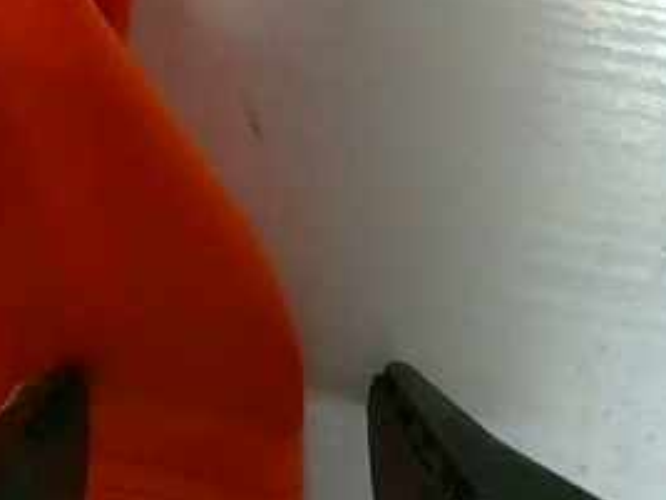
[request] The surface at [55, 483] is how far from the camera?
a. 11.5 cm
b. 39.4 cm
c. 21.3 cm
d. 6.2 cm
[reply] a.
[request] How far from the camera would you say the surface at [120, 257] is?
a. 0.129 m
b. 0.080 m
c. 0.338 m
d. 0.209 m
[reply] a.
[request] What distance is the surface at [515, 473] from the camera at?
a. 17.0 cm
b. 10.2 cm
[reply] b.
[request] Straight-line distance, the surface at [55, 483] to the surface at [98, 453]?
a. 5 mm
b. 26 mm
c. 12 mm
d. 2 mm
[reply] b.
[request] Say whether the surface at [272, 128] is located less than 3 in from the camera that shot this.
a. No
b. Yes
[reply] a.
